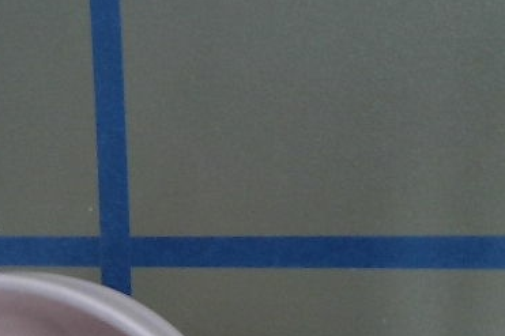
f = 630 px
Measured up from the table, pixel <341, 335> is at 0.0 cm.
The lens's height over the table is 19.4 cm.
